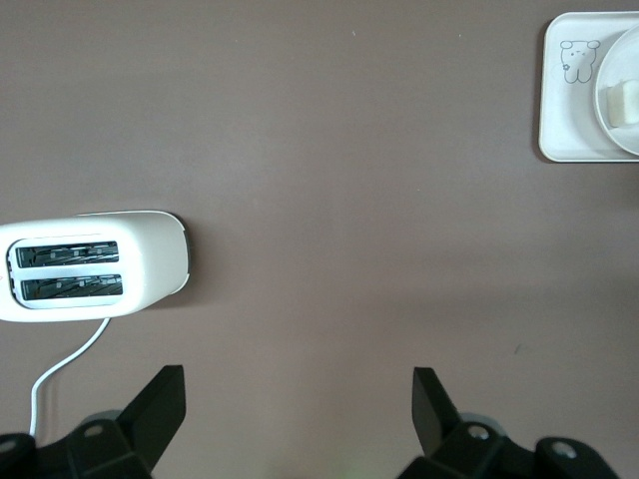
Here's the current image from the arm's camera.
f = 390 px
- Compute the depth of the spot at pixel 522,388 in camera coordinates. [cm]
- 64.6 cm
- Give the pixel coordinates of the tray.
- 571,95
